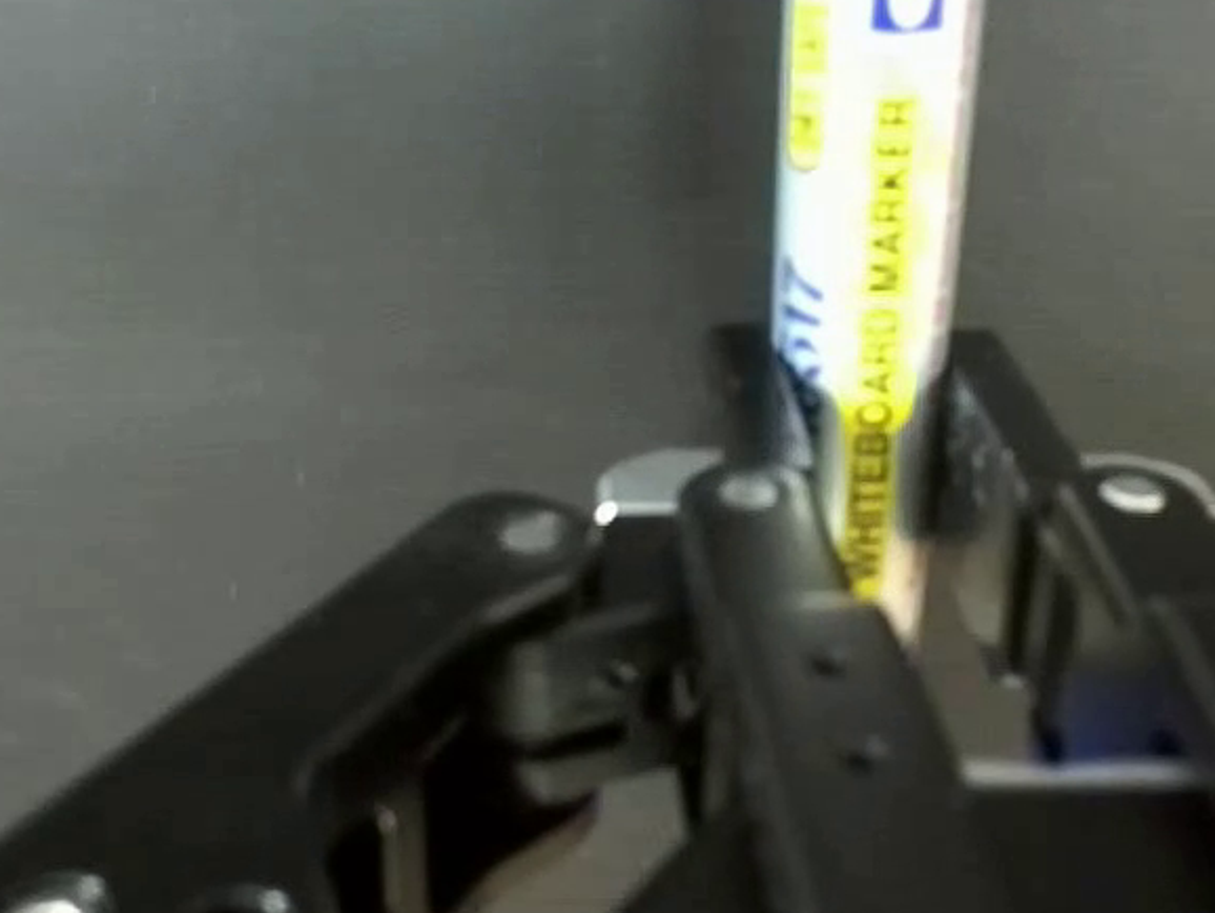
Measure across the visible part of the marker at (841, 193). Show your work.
Real size ≈ 1.8 cm
Opposite edges: (776, 190), (963, 199)
Size in the image = sqrt((963 - 776)^2 + (199 - 190)^2) = 187 px
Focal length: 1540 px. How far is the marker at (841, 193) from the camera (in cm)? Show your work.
Distance from the camera = focal length * real size / size in the image = 1540 * 1.8 / 187 = 14.8 cm
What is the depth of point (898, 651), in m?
0.100
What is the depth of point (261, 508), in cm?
19.4
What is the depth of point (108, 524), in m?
0.194
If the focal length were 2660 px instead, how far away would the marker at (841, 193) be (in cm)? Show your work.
Distance from the camera = focal length * real size / size in the image = 2660 * 1.8 / 187 = 25.6 cm
